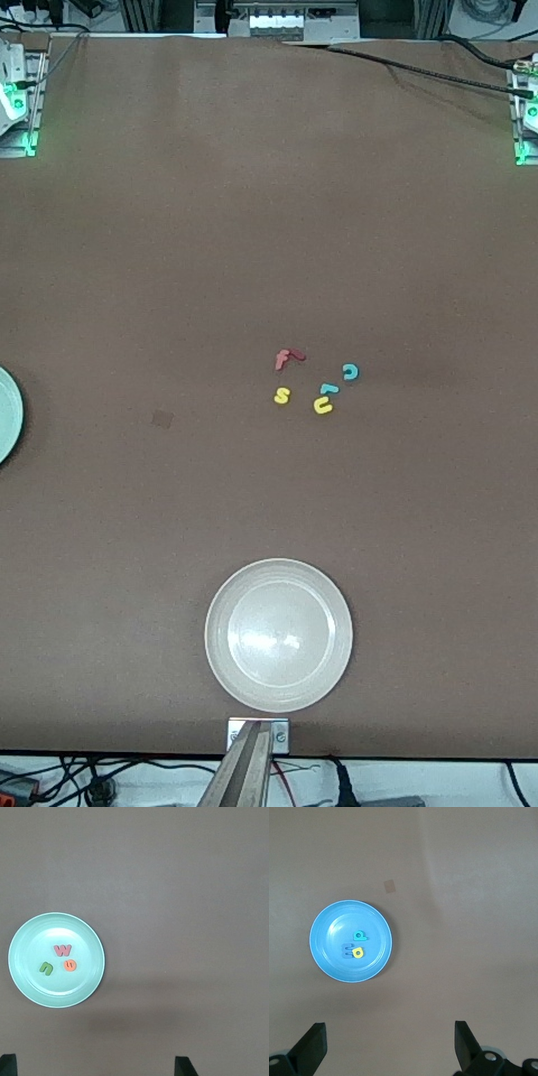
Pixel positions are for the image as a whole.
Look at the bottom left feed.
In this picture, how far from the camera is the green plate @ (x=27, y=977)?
It's 0.573 m away.
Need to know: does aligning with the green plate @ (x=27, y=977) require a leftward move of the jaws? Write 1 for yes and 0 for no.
1
